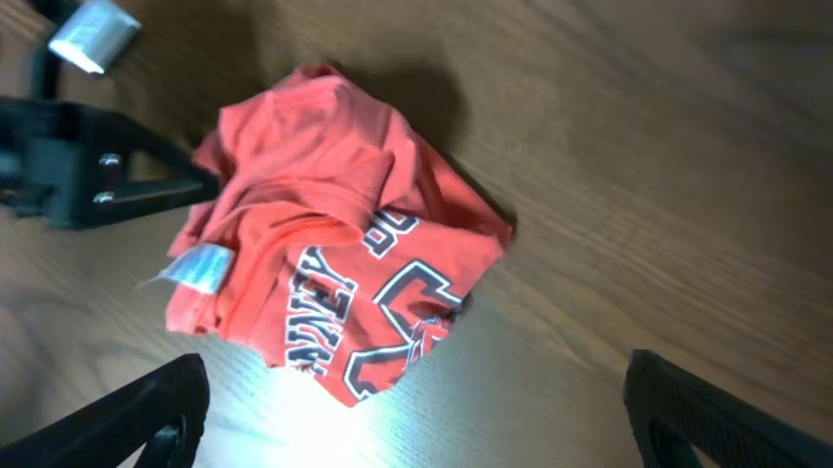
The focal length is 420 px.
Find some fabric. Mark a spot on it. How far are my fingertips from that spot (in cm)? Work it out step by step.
Where the fingertips would meet: at (411, 386), depth ≈ 9.5 cm
Fabric: at (362, 234), depth ≈ 26.6 cm
Forward = object depth − fingertip depth = 26.6 − 9.5 = 17.1 cm
Right of the fingertips ≈ -3.1 cm
Down from the fingertips ≈ -3.3 cm
Total distance = √(forward² + right² + down²) = √(17.1² + (-3.1)² + (-3.3)²) = 17.7 cm
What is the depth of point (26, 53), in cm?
38.3
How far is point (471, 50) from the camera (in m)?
0.319
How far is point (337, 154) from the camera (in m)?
0.255
